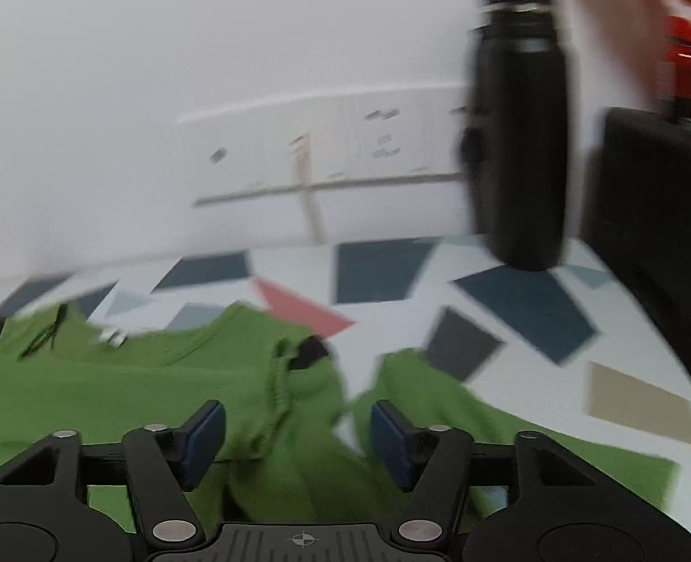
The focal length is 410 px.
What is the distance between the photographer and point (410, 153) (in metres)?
0.406

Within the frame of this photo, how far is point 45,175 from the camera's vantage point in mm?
426

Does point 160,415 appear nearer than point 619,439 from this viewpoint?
No

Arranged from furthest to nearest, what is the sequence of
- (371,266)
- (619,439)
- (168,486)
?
(371,266), (619,439), (168,486)

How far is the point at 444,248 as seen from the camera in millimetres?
404

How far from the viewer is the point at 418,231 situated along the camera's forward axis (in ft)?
1.472

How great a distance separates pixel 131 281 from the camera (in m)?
0.423

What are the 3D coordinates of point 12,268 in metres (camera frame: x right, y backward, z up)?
(-0.502, -0.491, 0.028)

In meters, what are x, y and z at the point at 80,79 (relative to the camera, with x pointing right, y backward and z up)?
(-0.293, -0.370, 0.240)

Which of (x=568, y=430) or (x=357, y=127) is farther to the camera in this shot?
(x=357, y=127)

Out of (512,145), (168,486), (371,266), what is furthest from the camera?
(371,266)

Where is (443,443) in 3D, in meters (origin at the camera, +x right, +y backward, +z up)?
(0.023, -0.089, -0.036)

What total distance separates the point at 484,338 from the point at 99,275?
0.438 metres

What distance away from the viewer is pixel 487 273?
35.6 cm

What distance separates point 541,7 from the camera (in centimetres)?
25.0

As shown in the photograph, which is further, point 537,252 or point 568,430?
point 537,252

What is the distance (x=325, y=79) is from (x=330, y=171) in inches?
3.73

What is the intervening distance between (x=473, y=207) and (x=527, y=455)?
386mm

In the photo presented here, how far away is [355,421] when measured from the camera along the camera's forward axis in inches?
8.58

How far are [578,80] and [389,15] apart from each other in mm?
208

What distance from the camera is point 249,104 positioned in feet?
1.281

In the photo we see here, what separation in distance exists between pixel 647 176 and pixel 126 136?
52.2cm

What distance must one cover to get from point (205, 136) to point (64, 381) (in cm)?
27.8
